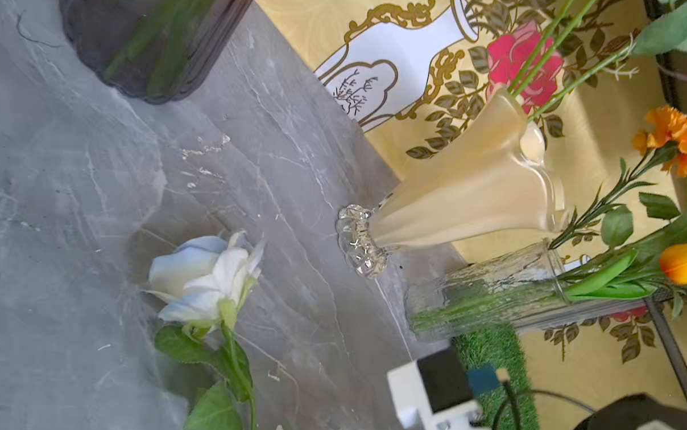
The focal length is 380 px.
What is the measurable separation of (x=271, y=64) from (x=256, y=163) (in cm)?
15.2

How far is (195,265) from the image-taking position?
24.1 cm

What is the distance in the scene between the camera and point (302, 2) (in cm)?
53.2

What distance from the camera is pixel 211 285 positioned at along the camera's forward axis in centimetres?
24.0

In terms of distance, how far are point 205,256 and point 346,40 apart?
412mm

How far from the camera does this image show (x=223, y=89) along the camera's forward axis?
1.315 feet

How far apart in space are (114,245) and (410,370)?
0.21 meters

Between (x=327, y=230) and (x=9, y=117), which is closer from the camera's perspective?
(x=9, y=117)

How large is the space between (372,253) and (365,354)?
114 mm

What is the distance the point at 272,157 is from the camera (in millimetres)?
419

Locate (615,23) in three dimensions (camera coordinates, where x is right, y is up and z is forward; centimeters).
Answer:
(34.9, 22.8, 49.3)

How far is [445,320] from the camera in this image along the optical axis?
0.48 metres

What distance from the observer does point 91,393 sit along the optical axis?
216 millimetres

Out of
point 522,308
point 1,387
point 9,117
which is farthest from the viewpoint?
point 522,308

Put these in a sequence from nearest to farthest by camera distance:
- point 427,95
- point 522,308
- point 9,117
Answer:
point 9,117
point 522,308
point 427,95

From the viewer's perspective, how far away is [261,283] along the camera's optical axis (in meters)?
0.34

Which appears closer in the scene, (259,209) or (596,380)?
(259,209)

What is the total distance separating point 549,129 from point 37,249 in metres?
0.64

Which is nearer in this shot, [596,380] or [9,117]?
[9,117]

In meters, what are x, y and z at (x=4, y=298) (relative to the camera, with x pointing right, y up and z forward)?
(-0.178, -0.042, 0.205)

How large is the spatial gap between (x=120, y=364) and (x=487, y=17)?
53.8cm

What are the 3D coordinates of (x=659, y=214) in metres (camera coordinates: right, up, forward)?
(0.358, 0.000, 0.417)

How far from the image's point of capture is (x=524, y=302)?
1.410ft
